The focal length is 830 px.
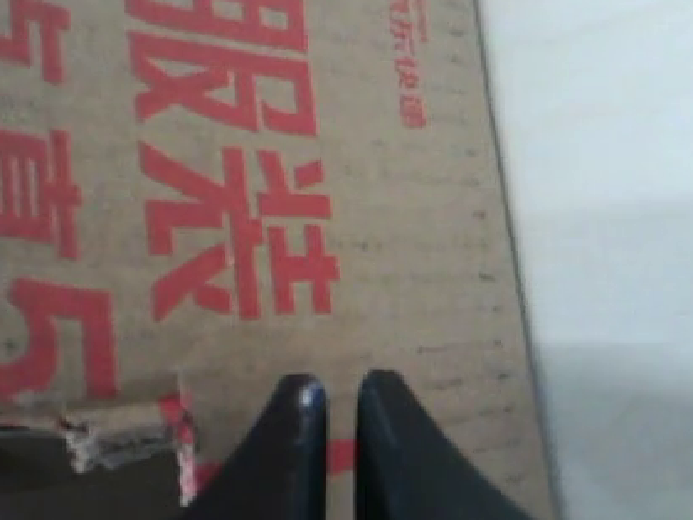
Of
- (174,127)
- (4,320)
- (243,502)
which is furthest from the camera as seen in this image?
(174,127)

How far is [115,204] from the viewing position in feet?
0.375

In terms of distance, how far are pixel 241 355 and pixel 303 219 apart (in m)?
0.026

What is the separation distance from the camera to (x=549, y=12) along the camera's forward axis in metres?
0.168

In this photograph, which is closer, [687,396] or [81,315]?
[81,315]

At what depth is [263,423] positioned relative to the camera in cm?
9.8

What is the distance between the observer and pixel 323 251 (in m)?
0.138

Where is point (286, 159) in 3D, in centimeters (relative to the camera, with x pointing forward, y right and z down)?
(13.7, -1.0, -1.7)

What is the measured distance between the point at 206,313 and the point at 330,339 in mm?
24

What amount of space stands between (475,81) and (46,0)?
9.2 centimetres

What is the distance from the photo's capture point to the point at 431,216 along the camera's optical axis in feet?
0.518

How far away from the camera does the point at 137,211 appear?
0.381 feet

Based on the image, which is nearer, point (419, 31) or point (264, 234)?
point (264, 234)

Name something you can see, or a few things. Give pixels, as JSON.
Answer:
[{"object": "torn cut-out", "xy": [69, 455]}]

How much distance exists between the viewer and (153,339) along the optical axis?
11.4 cm

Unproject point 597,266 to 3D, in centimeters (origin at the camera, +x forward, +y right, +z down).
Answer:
(16.0, 4.8, 0.1)

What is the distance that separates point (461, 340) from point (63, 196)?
0.080 metres

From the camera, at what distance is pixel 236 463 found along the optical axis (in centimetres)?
8.8
